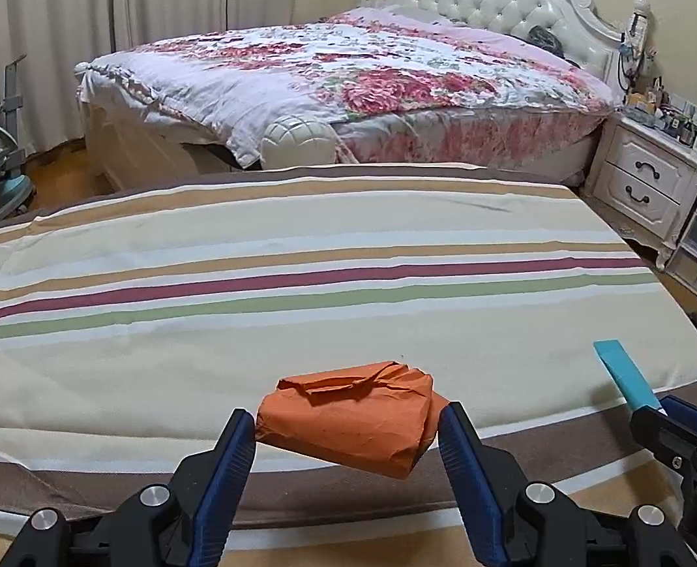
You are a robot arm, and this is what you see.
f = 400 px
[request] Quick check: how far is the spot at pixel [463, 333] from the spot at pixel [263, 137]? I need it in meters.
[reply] 0.364
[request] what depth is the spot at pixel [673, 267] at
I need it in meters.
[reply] 1.406
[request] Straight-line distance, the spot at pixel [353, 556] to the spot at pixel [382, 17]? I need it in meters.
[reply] 2.504
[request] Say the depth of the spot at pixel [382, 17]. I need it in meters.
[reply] 1.974
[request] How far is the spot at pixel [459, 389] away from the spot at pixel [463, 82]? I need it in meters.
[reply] 0.802
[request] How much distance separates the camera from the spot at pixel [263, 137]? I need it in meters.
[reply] 0.462
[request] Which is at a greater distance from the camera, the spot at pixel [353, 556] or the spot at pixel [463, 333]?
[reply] spot at pixel [463, 333]
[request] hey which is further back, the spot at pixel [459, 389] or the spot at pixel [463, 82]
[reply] spot at pixel [463, 82]
